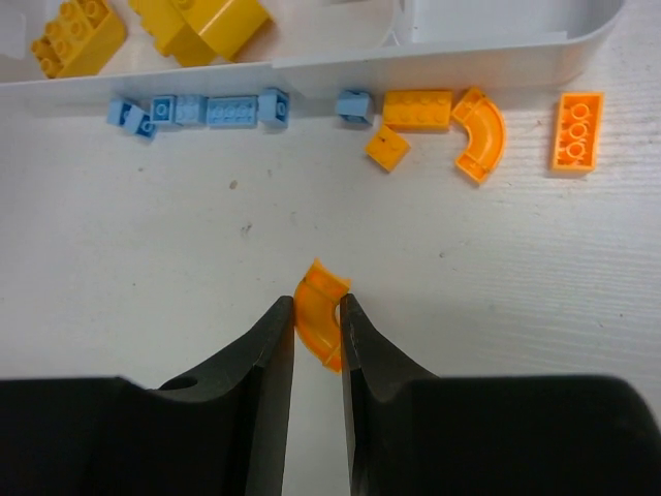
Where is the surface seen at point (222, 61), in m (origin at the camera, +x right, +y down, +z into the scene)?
(-0.063, -0.109, 0.233)

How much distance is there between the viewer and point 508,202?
188 millimetres

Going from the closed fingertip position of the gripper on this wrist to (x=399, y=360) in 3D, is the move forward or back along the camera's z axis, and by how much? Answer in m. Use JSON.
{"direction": "back", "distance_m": 0.061}

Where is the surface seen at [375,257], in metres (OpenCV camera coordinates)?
(0.022, 0.003, 0.210)

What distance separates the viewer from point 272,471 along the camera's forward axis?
0.103 meters

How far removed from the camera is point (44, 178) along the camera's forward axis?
0.289 m

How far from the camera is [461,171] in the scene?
195 mm

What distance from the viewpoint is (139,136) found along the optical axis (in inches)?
10.20

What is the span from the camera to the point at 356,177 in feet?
0.695

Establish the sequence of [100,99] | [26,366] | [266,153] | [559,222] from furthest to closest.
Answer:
[26,366] → [100,99] → [266,153] → [559,222]

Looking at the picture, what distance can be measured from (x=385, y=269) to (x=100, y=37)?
221 mm

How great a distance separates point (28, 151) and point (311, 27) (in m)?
0.229

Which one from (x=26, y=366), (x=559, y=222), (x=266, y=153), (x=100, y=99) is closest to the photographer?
(x=559, y=222)

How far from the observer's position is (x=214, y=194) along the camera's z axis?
0.241m

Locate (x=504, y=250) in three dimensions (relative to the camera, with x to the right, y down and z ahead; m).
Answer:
(0.080, 0.000, 0.189)

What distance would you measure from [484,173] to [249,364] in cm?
14.6

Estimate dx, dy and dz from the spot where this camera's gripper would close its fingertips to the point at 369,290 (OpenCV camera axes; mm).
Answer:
(24, 1, 62)

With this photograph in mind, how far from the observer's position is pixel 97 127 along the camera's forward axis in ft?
0.889

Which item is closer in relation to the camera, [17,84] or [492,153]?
[492,153]

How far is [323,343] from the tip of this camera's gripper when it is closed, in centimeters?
1.6

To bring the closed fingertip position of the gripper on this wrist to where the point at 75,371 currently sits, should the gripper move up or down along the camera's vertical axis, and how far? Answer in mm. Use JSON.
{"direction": "down", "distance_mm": 65}

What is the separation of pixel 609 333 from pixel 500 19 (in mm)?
149

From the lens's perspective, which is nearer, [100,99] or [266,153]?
[266,153]

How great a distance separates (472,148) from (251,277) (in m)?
0.136

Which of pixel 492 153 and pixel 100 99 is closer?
pixel 492 153

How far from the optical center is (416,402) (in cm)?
4.0

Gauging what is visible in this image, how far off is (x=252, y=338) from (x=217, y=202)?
0.155 metres
